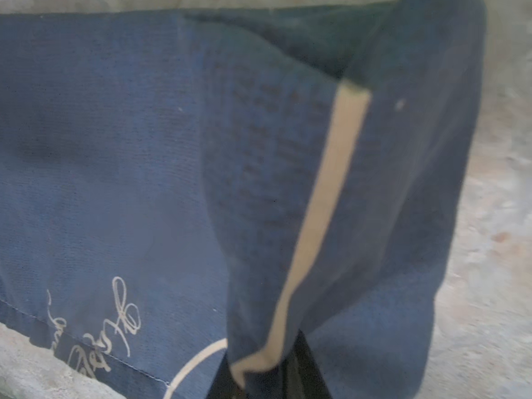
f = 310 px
the cloth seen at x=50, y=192 horizontal side vs hand: left
the cloth depth along approach from fingertips: 102 mm
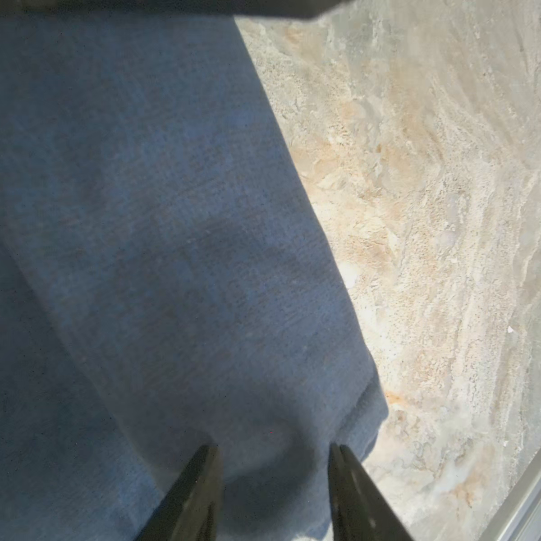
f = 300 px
the cloth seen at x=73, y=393 horizontal side vs hand: left
the cloth depth along approach from fingertips: 21 mm
